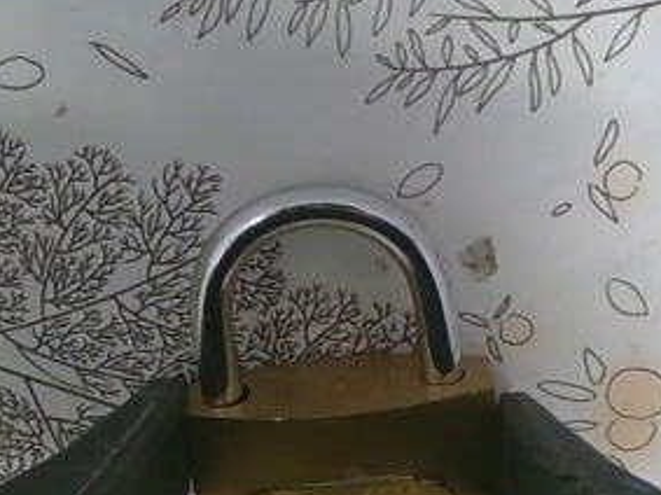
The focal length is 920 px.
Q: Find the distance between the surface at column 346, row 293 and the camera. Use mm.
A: Estimated at 143 millimetres.
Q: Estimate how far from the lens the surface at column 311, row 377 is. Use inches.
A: Maybe 5.6 inches.
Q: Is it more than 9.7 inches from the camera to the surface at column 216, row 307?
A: No.
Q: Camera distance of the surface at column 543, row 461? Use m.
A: Roughly 0.111 metres from the viewpoint.
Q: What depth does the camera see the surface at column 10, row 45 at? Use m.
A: Its depth is about 0.130 metres.
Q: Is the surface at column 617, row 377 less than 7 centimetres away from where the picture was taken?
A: No.
